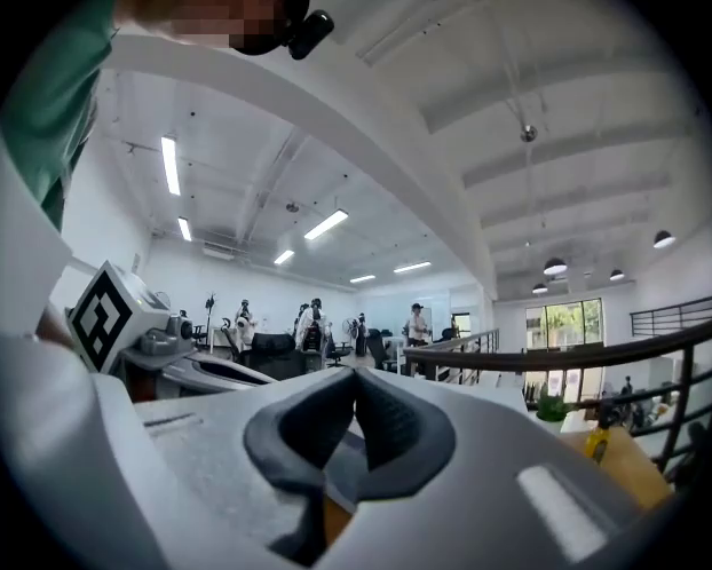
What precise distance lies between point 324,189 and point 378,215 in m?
1.402

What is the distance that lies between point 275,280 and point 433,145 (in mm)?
5479

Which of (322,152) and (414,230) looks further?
(414,230)

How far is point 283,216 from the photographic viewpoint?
3.789 m

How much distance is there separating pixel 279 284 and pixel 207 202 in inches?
127.78

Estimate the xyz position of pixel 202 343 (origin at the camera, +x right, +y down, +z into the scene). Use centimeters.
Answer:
(-429.0, 166.3, 372.4)

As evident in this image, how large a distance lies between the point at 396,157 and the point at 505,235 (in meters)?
4.515

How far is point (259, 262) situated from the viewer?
5171mm

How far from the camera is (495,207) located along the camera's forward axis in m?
2.990

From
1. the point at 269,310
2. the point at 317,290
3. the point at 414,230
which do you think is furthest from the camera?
the point at 317,290

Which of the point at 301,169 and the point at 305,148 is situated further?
the point at 301,169

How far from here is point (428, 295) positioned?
17.096 feet

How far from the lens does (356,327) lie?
209.59 inches

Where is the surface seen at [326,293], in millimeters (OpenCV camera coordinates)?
(-996, 294, 5813)

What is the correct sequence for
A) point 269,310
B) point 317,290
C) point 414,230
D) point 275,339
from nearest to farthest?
point 275,339
point 414,230
point 269,310
point 317,290

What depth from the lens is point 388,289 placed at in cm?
587.8

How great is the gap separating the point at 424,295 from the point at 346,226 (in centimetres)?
322.6

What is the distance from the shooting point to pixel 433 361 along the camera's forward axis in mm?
856

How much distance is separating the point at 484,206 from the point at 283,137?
13.237 ft

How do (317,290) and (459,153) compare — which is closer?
(459,153)

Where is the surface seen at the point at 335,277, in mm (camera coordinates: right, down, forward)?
(-707, -263, 6027)

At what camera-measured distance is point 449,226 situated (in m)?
1.683

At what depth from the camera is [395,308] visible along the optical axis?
18.146 ft
